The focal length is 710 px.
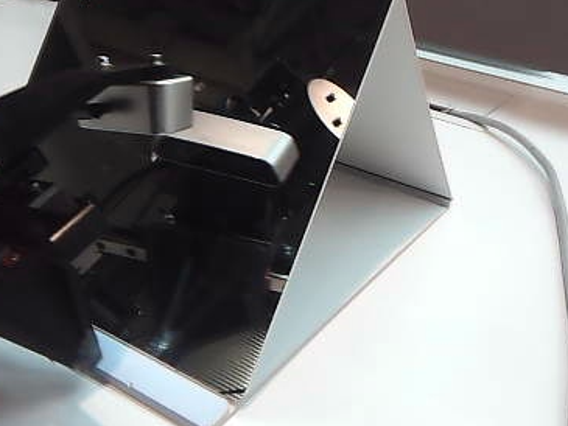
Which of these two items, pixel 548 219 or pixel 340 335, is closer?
pixel 340 335

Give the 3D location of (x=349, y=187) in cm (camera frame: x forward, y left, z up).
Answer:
(50.7, -4.7, 1.8)

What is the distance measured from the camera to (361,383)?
33.8cm

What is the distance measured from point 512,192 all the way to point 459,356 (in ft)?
0.653

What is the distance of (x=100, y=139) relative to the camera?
13.36 inches

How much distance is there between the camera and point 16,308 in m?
0.259

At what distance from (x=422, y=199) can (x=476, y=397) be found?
7.58 inches

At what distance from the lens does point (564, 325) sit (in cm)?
38.3

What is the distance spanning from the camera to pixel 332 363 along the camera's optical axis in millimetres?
350

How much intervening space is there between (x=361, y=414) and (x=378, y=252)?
13.7 cm

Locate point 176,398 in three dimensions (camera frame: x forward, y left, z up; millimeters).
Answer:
(324, 48, -84)

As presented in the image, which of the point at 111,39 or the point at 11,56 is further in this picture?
the point at 11,56

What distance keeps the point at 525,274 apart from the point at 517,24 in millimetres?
384

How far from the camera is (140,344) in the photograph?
1.118 ft

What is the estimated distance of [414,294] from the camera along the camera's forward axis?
0.403 m

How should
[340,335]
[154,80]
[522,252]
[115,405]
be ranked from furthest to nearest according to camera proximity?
[522,252], [340,335], [115,405], [154,80]

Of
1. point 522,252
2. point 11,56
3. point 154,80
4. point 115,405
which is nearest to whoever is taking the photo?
point 154,80

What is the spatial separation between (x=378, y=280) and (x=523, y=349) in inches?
3.52

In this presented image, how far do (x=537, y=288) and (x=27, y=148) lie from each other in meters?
0.292

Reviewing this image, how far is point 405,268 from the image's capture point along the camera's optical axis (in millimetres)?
425

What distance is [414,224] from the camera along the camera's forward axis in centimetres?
46.9

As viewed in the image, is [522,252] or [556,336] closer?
[556,336]

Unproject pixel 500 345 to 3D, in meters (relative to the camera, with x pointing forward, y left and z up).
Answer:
(0.366, -0.113, -0.069)
